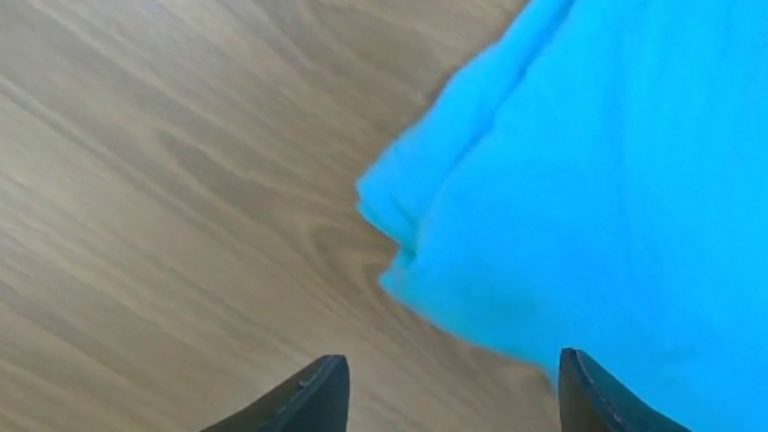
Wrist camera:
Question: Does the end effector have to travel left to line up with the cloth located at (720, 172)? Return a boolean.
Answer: False

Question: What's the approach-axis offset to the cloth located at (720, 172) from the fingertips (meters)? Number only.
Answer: 0.099

